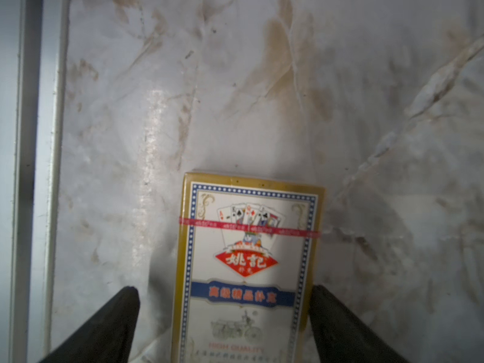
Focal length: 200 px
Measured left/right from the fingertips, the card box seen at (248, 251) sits 0.9 cm to the right.
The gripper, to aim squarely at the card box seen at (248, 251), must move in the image up.
